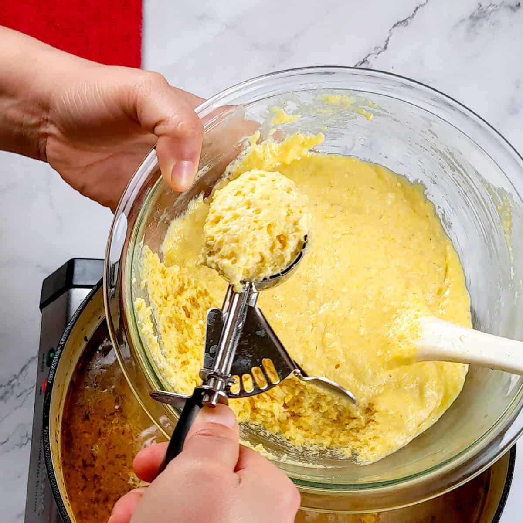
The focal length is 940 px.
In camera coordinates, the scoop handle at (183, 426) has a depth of 0.460 metres.
